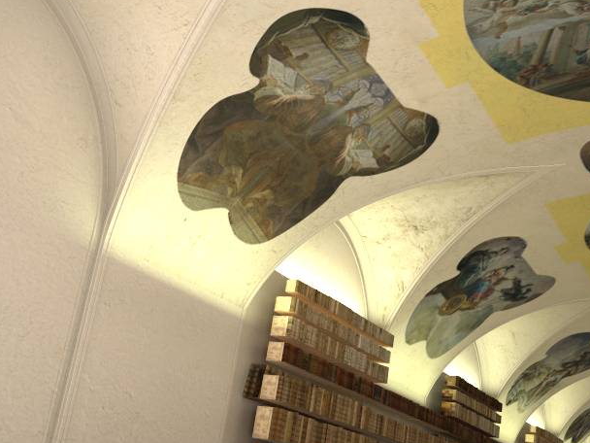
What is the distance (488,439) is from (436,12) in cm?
1439

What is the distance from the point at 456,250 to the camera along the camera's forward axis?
15.9 m

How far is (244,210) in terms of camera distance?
38.8ft

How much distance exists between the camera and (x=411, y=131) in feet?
40.1

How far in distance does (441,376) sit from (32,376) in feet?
42.2

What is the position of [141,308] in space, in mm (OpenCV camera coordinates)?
(-1887, 1070, 10752)

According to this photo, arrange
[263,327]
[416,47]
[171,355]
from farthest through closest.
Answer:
1. [263,327]
2. [171,355]
3. [416,47]

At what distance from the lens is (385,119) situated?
1179 cm

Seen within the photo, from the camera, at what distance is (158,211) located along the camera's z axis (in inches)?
422

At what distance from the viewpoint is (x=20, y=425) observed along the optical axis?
9.19 metres

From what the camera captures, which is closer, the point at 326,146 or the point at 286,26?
the point at 286,26

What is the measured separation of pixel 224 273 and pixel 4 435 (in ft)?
13.1

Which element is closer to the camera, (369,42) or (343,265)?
(369,42)

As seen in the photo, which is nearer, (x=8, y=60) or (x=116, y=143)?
(x=8, y=60)

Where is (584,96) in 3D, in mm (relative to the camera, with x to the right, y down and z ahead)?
(4026, -1735, 11730)

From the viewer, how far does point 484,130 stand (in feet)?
41.2

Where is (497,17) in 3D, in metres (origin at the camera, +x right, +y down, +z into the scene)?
(2.41, -2.43, 10.13)

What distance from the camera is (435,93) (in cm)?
1152

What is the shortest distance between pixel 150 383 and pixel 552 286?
11023 mm

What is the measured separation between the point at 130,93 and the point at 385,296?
800 centimetres

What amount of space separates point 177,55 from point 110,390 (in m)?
3.95

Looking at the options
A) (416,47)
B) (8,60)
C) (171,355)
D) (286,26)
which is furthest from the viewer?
(171,355)

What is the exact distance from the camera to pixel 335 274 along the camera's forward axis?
15578 millimetres
